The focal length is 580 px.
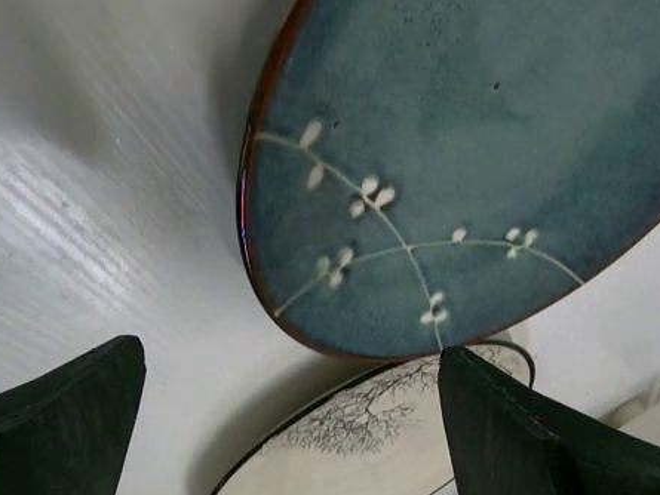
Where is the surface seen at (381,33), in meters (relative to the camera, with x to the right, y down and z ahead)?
(0.013, -0.054, 0.151)

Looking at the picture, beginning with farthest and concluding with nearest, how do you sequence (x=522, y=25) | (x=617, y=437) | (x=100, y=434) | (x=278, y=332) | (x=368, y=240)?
(x=278, y=332) > (x=368, y=240) > (x=522, y=25) > (x=100, y=434) > (x=617, y=437)

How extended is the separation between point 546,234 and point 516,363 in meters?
0.100

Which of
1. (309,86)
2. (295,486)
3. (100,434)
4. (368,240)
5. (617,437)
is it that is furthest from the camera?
(295,486)

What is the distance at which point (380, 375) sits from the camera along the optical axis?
27.8 centimetres

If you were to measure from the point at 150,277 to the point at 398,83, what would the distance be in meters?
0.099

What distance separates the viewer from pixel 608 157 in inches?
9.46

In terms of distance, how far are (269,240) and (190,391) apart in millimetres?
103

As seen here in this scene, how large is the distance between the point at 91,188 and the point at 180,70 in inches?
1.62

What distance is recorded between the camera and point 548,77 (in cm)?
19.7

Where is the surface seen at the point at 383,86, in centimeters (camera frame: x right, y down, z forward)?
(1.5, -4.4, 16.5)

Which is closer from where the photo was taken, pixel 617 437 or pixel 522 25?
pixel 617 437

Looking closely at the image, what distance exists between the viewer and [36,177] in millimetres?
150

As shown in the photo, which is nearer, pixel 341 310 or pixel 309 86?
pixel 309 86

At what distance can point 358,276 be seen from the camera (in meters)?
0.214

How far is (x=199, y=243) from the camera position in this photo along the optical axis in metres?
0.190

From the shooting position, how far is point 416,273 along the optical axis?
233 mm

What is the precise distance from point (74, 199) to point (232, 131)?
48mm

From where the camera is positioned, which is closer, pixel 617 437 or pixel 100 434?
pixel 617 437

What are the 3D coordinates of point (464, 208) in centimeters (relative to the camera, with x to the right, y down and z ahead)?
(5.1, -1.5, 22.5)

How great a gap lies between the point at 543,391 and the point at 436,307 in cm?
23.2

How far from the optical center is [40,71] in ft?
0.441

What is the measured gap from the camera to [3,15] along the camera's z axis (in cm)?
12.4
